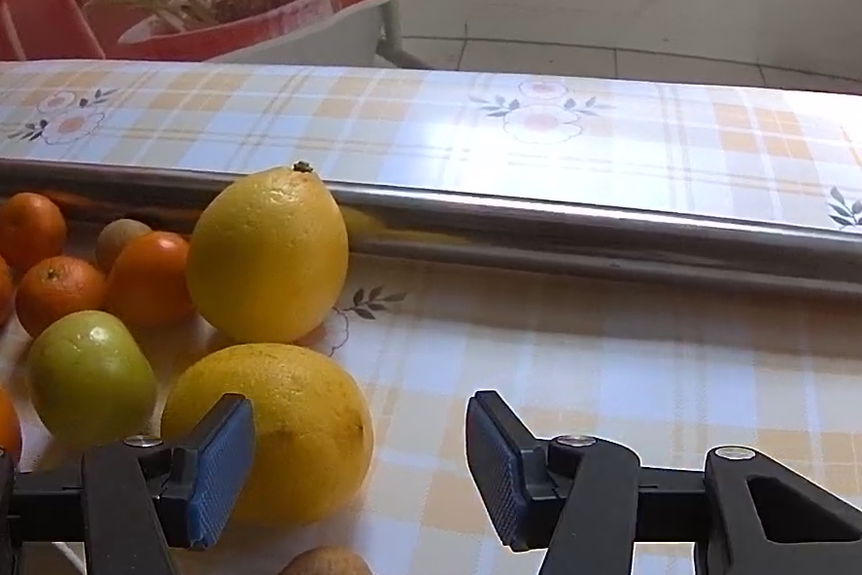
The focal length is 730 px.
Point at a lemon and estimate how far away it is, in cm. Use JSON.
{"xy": [309, 407], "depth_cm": 18.8}
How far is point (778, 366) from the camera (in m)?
0.226
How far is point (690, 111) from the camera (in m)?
0.353
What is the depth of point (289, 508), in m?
0.189
